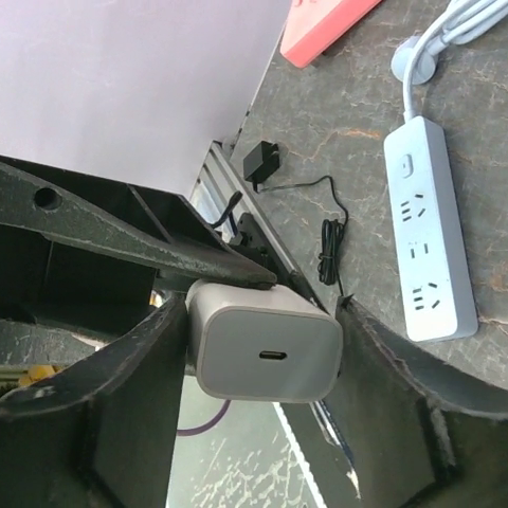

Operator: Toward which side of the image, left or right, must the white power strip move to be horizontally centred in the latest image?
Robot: left
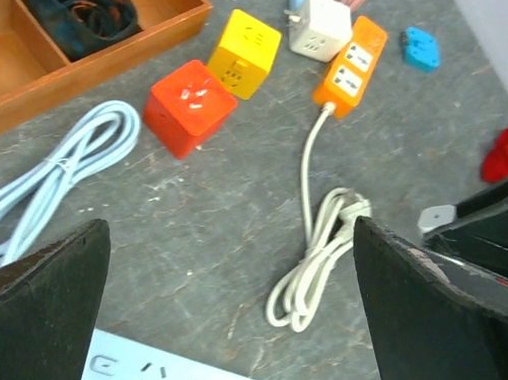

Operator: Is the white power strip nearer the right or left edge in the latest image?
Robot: left
